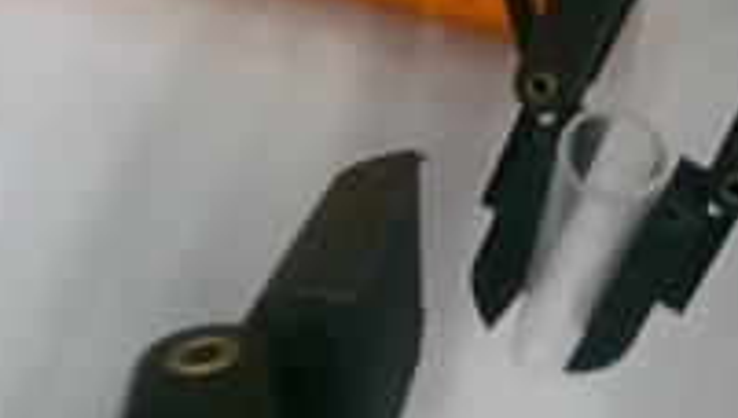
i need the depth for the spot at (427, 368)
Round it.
Depth: 10 inches.

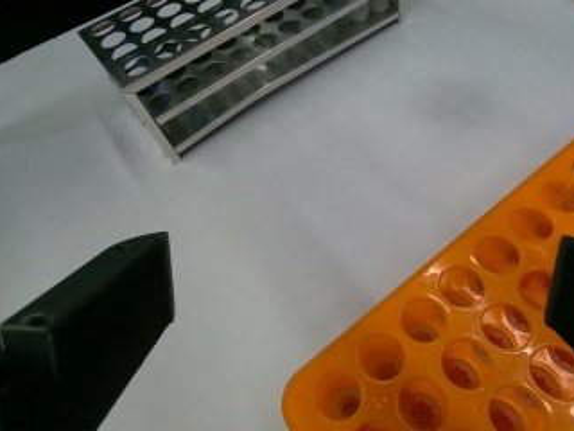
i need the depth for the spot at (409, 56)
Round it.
Depth: 13 inches.

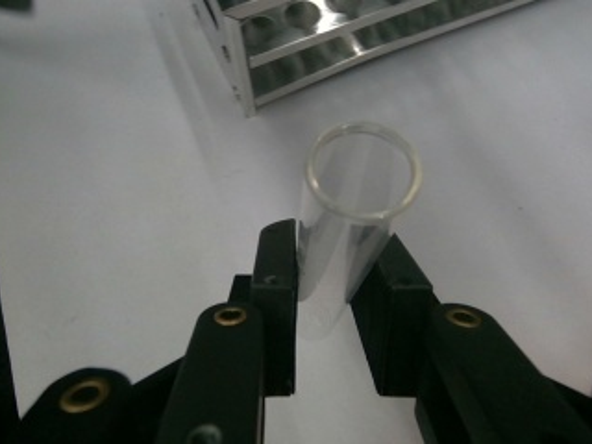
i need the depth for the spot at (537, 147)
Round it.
Depth: 9 inches.

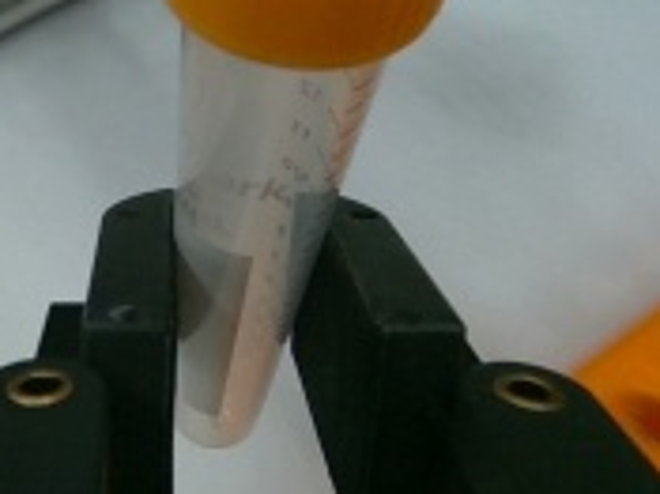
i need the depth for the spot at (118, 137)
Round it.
Depth: 11 inches.

